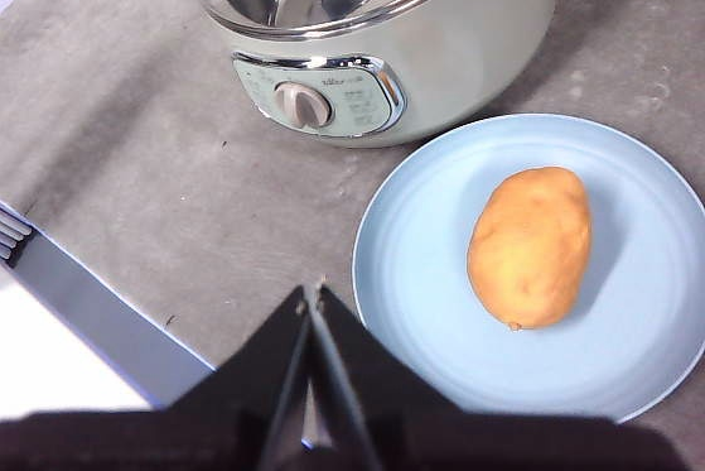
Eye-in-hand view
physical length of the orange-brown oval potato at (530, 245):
91 mm
